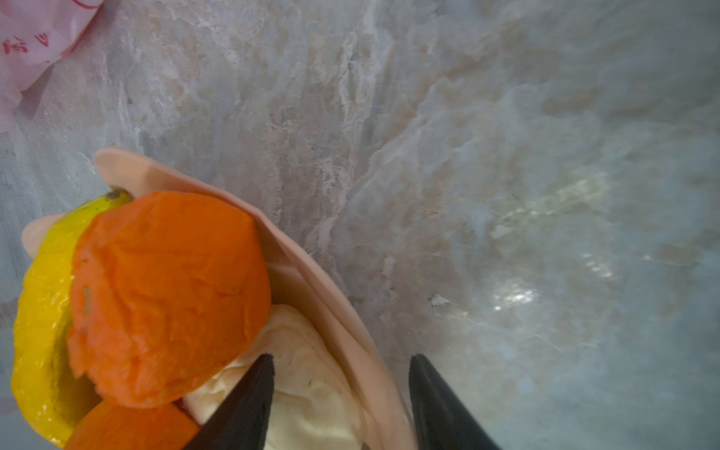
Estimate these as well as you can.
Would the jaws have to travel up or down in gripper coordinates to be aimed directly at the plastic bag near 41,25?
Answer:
up
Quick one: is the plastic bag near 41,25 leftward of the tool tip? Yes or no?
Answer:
yes
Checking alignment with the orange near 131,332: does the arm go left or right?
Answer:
left
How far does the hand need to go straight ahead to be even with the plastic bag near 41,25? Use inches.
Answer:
roughly 4.2 in
